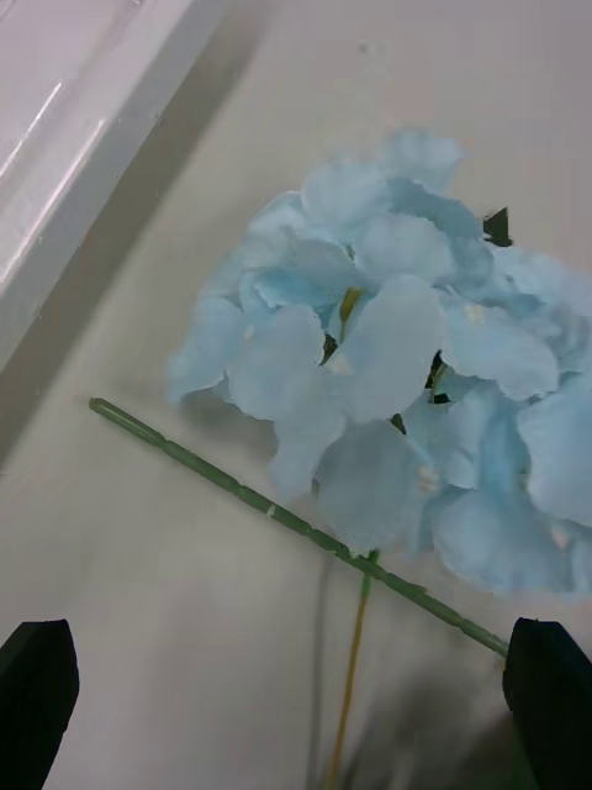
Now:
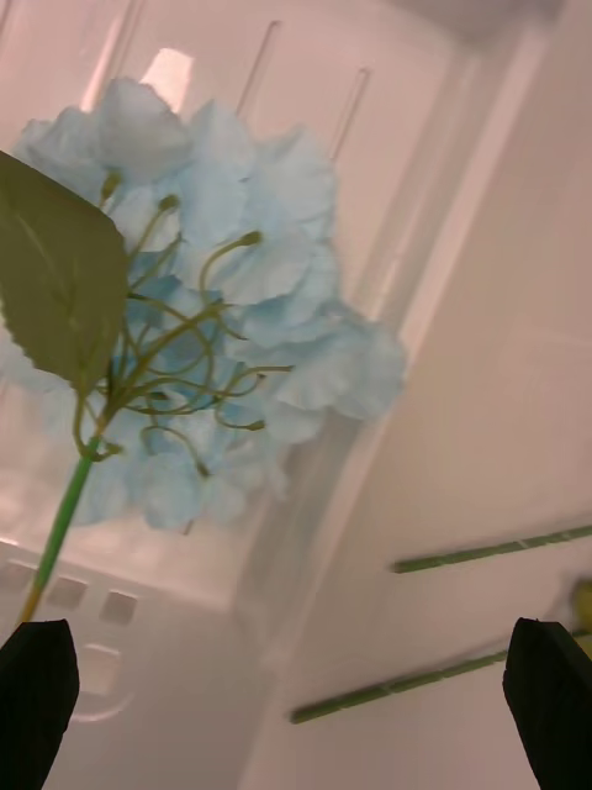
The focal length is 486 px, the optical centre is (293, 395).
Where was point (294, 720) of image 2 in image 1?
out of view
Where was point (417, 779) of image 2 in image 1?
out of view
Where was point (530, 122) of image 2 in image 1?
[231, 117]
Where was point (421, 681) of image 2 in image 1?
out of view
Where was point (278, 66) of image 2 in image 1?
out of view
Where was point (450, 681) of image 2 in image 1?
out of view
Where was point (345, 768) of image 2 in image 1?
out of view
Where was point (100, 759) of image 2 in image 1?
out of view
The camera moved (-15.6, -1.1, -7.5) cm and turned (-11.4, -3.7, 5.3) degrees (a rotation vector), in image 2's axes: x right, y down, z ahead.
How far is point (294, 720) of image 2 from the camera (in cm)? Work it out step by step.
Same point in image 1: out of view, so can't triangulate
Estimated depth ≈ 28.8 cm
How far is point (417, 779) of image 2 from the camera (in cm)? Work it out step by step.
Same point in image 1: out of view, so can't triangulate
Estimated depth ≈ 30.5 cm
